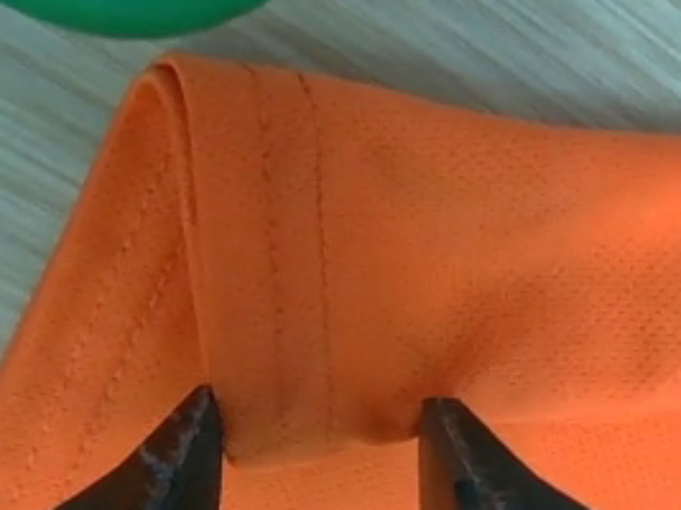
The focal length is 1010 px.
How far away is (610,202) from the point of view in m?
0.150

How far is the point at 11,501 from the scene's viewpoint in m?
0.155

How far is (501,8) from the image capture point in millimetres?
146

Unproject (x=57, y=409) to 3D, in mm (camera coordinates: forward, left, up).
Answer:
(151, 43, -23)

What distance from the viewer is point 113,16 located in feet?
0.257

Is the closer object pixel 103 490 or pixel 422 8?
pixel 103 490

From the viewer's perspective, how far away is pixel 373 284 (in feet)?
0.486

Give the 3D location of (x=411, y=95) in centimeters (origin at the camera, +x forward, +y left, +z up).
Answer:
(14.6, -1.0, 2.3)

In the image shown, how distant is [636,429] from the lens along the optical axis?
0.567ft

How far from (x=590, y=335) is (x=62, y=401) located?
0.081 metres

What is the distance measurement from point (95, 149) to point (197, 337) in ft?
0.103

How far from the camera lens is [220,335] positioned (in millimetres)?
144

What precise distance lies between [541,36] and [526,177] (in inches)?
0.81

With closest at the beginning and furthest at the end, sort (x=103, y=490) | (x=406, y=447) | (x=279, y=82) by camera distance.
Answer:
(x=103, y=490) < (x=279, y=82) < (x=406, y=447)

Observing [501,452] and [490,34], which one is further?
[490,34]

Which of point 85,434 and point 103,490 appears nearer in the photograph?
point 103,490

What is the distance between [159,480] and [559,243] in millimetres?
73

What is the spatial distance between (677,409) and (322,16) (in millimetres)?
91

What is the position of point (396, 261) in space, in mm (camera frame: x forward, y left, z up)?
(148, -8, -1)

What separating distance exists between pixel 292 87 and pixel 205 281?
2.9cm

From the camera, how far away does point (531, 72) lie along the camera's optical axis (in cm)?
14.9

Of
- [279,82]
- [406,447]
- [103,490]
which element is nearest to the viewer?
[103,490]

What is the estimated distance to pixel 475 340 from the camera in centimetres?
15.3
